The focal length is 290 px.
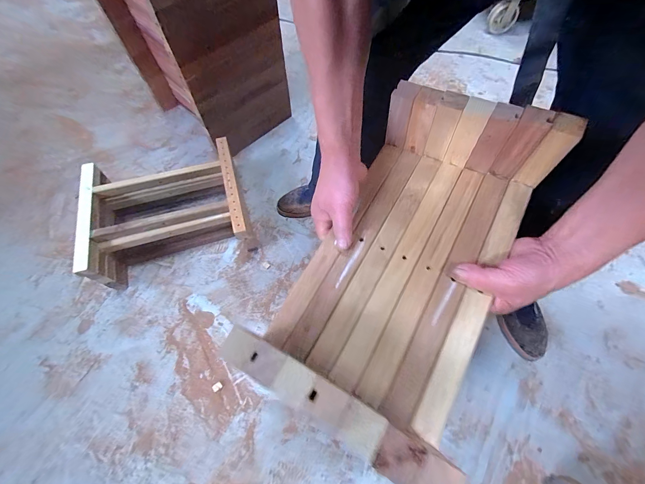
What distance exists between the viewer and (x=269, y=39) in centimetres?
79.8

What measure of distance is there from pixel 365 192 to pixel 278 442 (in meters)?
0.573

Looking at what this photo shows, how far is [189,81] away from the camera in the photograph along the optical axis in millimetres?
719

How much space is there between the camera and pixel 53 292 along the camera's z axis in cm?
77.2

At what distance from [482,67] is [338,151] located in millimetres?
1263

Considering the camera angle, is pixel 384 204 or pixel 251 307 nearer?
pixel 384 204

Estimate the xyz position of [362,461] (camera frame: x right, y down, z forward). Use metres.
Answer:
(0.087, 0.467, 0.608)

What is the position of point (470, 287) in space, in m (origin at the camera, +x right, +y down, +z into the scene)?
(0.169, 0.052, 0.328)

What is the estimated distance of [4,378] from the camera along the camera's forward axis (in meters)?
0.659

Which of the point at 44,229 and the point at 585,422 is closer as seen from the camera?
the point at 585,422

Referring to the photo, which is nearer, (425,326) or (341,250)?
(425,326)

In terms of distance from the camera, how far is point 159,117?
3.454 feet

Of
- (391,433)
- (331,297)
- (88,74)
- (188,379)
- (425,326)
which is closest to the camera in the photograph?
(391,433)

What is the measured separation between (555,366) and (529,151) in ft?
2.145

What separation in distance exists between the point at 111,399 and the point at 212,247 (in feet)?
1.380

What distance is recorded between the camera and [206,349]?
0.713m

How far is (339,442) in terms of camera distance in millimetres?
623

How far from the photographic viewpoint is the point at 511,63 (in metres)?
1.225

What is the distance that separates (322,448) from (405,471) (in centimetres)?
51.6

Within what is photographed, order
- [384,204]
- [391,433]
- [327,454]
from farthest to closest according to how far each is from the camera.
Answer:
1. [327,454]
2. [384,204]
3. [391,433]

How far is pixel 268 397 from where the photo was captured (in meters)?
0.663

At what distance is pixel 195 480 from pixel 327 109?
29.26 inches

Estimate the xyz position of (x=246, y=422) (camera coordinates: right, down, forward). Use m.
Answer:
(-0.169, 0.403, 0.639)
